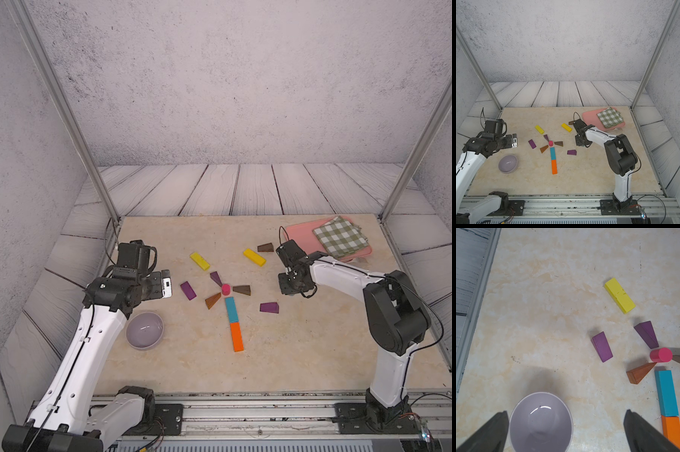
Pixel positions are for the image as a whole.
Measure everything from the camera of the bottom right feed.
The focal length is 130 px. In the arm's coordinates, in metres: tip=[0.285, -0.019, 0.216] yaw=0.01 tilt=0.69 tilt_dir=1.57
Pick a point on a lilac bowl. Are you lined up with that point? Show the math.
Lilac bowl: at (541, 422)
Going straight down, the gripper lands at: (562, 386)
Gap right in the image ≈ -0.045 m
Gap up in the image ≈ -0.067 m
Image right, in the arm's axes = (cos(yaw), sin(yaw)) = (cos(0.01), sin(0.01)) = (1.000, 0.010)
Image up, in the arm's axes = (-sin(yaw), cos(yaw)) = (-0.010, 1.000)
Move = gap right · image right + gap up · image up = -0.045 · (1.000, 0.010) + (-0.067) · (-0.010, 1.000) = (-0.044, -0.067) m
New position = tip + move = (0.285, -0.019) + (-0.044, -0.067) = (0.241, -0.086) m
Distance to move = √((-0.044)² + (-0.067)²) = 0.080 m
Lined up (within 0.02 m)? 0.080 ≥ 0.02, so no
